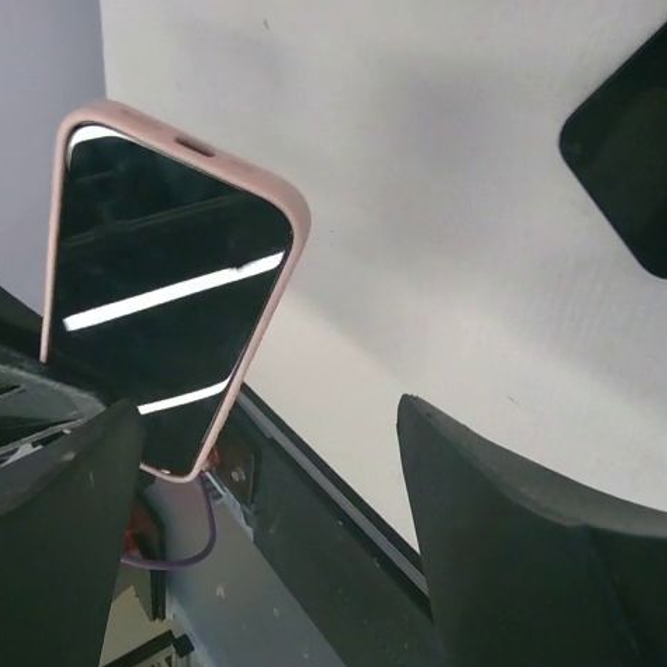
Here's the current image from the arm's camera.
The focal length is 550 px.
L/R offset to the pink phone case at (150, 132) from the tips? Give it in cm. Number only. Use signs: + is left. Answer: 3.0
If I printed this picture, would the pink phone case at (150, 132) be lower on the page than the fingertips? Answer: no
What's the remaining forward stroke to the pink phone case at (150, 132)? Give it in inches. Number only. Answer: 1.9
